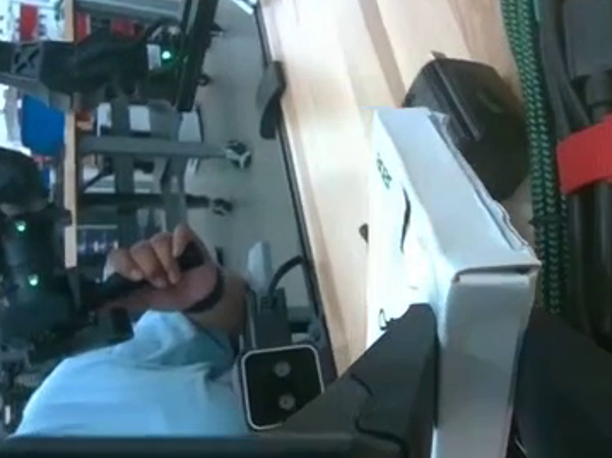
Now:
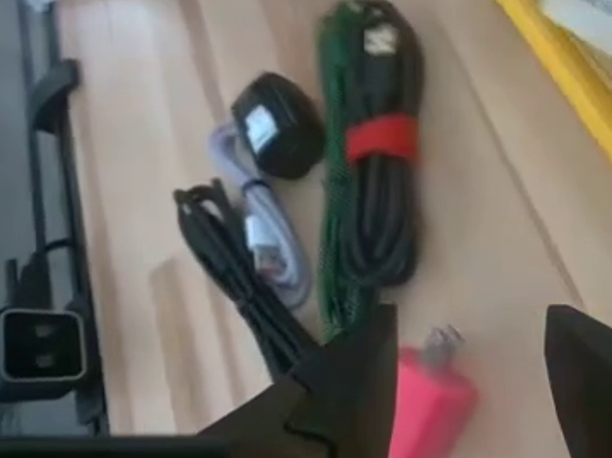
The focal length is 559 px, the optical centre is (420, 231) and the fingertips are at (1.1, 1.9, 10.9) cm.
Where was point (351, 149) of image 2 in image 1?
[564, 172]
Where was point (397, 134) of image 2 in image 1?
out of view
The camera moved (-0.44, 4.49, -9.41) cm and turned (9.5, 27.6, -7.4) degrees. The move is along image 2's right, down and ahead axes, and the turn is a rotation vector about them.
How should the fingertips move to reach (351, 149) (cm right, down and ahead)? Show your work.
Same point in image 1: (564, 172)
Lens distortion: small
Corrected for the turn = (564, 172) rotated by (-9.5, -27.6, 7.4) degrees = (290, 268)
Parallax in y = 268 - 149 = 119 px
Pixels from centre = 268 - 231 = 37 px
Depth = (focal length × move down - pixels from centre × move ahead) / parallax = (559 × 4.49 - 37 × (-9.41)) / 119 = (2509.91 - (-348.17)) / 119 = 2858.08 / 119 = 24.0 cm
Right of the camera = (x - centre x) × depth / focal length = (351 - 420) × 24.0 / 559 = -3.0 cm
Down from the camera = (y - centre y) × depth / focal length = (149 - 231) × 24.0 / 559 = -3.5 cm
Offset = (right, down, depth) - fingertips = (-3.0, -3.5, 24.0) - (1.1, 1.9, 10.9) = (-4.1, -5.4, 13.1) cm
Would the fingertips close on that exact spot? no
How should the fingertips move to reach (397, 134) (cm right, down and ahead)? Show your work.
Same point in image 1: out of view, so can't triangulate
Estimated depth ≈ 23.4 cm
Right of the camera = (x - centre x) × depth / focal length = (397 - 420) × 23.4 / 559 = -1.0 cm
Down from the camera = (y - centre y) × depth / focal length = (134 - 231) × 23.4 / 559 = -4.1 cm
Offset = (right, down, depth) - fingertips = (-1.0, -4.1, 23.4) - (1.1, 1.9, 10.9) = (-2.1, -6.0, 12.5) cm
Would the fingertips close on that exact spot? no
